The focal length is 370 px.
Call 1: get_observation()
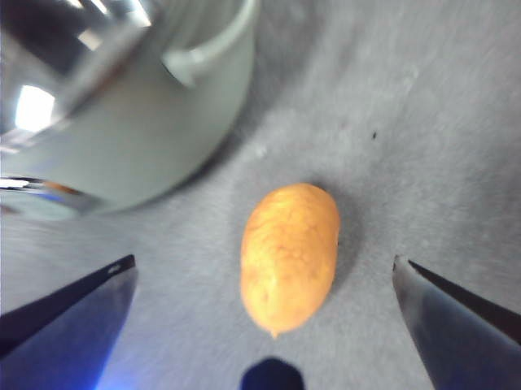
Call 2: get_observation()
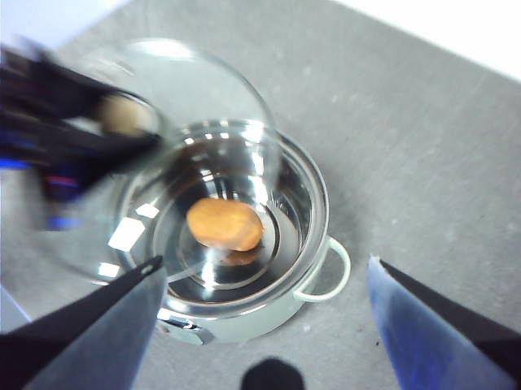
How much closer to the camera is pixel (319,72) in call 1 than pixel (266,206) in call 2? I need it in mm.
200mm
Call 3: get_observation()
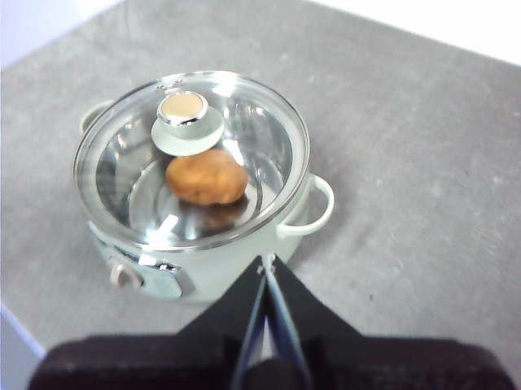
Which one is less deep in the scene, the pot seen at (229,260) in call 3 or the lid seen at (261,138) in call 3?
The pot
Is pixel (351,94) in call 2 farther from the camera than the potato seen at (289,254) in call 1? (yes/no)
Yes
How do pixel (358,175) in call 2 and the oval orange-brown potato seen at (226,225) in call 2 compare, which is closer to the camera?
The oval orange-brown potato seen at (226,225) in call 2
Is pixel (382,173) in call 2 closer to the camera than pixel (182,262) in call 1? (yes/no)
No
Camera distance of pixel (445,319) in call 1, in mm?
Approx. 82mm
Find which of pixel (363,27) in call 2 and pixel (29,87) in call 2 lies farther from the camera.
Pixel (363,27) in call 2
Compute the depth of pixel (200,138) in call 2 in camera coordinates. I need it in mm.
Approx. 444mm
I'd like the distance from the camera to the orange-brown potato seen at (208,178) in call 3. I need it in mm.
Approx. 401mm
